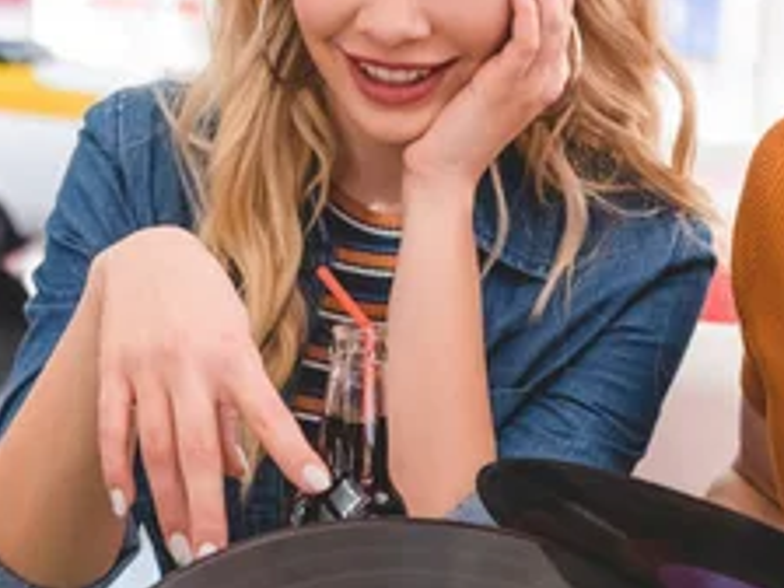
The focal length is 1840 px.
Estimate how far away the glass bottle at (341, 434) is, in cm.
102.5
